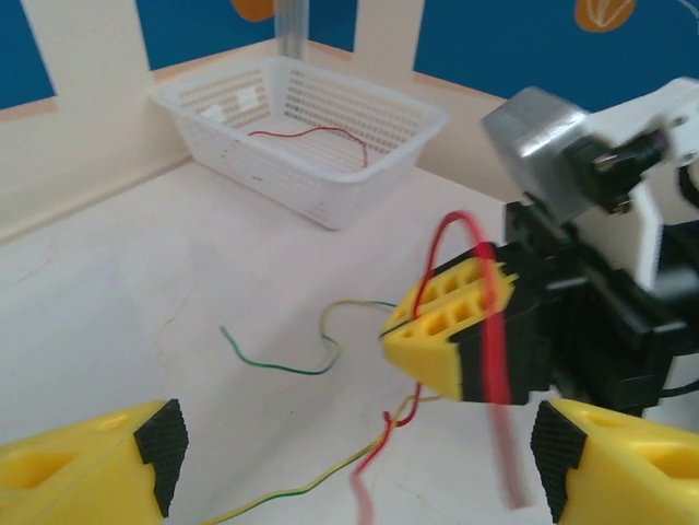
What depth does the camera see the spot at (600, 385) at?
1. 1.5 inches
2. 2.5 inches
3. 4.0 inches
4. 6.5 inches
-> 4
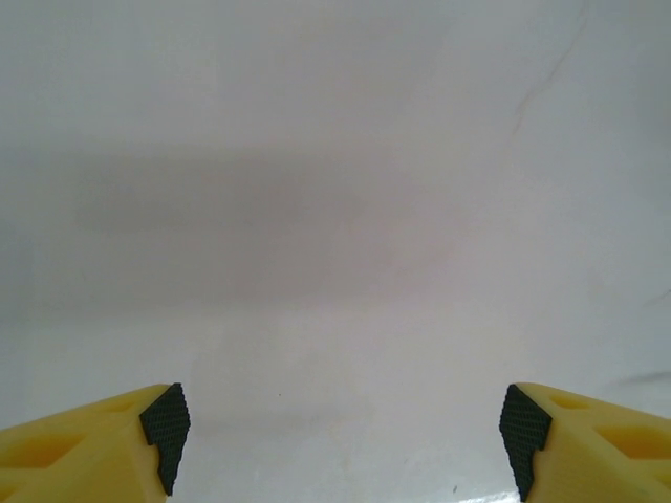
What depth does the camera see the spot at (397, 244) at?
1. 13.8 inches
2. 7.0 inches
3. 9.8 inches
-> 3
